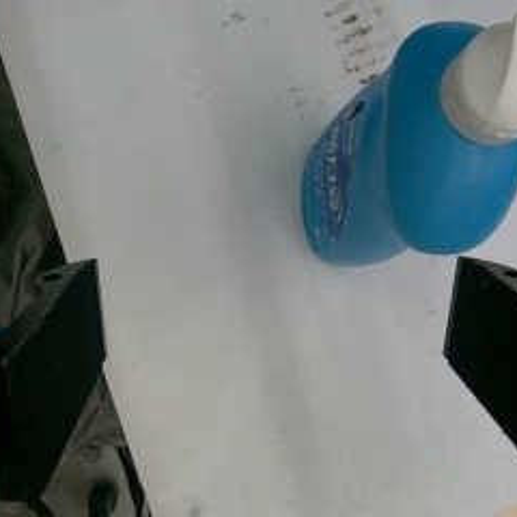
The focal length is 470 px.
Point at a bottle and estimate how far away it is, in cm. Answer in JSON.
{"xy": [421, 151], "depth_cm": 15.7}
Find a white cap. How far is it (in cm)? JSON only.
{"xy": [502, 80], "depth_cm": 12.8}
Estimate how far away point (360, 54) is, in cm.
33.0
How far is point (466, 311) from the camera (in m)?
0.100
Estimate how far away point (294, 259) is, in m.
0.321
